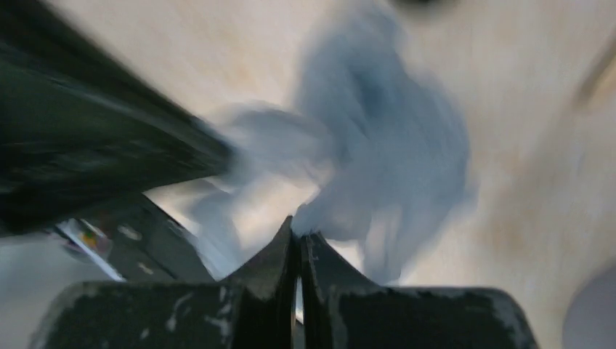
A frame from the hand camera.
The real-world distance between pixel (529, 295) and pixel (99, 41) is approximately sixty-five centimetres.
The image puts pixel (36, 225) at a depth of ten centimetres.
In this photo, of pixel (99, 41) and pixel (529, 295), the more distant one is pixel (99, 41).
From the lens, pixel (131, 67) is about forty-five centimetres away.
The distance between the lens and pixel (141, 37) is forty-five centimetres.
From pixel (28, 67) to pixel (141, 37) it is forty-four centimetres.
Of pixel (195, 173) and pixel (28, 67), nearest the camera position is pixel (28, 67).
